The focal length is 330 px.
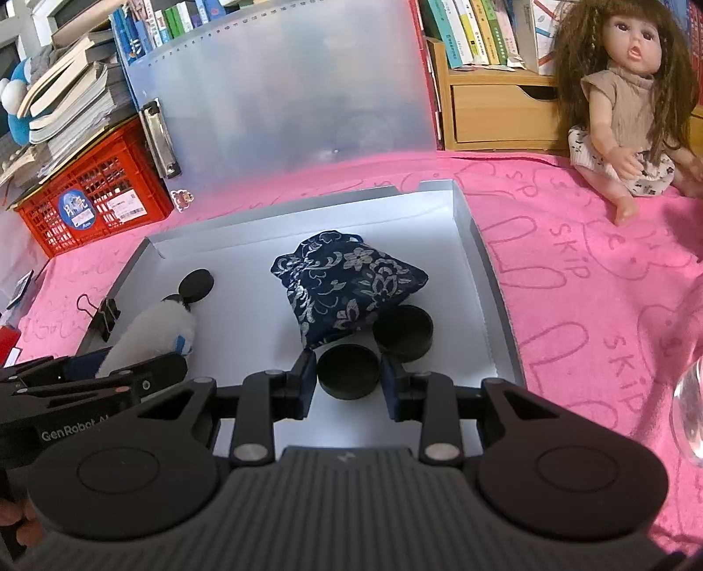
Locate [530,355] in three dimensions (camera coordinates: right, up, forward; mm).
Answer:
(105, -43, 163)

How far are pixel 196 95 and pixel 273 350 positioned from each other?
29.4 centimetres

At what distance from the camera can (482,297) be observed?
186 millimetres

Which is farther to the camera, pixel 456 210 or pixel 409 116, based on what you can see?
pixel 409 116

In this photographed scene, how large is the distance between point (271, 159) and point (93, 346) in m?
0.269

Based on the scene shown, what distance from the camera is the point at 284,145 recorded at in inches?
13.32

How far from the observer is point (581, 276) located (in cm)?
18.8

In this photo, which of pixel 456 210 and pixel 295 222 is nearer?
pixel 456 210

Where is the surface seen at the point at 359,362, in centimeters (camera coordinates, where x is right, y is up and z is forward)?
(0.6, -4.5, 17.5)

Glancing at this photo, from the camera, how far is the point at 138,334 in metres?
0.177

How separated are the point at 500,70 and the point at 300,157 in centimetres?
26.0

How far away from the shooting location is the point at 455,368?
165 mm

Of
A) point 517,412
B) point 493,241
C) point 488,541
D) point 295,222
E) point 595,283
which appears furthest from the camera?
point 295,222

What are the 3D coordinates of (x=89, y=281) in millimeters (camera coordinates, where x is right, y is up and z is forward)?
(-342, -1, 336)

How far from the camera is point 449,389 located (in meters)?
0.084

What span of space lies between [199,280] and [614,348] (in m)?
0.310

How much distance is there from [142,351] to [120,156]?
1.011ft

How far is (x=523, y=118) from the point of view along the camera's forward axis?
297mm

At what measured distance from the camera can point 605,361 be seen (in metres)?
0.144

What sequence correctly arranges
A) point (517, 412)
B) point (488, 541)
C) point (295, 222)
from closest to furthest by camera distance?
point (488, 541) < point (517, 412) < point (295, 222)

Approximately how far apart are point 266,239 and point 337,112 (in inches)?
6.21

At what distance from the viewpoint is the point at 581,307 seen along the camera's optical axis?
6.80 inches

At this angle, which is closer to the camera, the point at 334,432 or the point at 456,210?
the point at 334,432
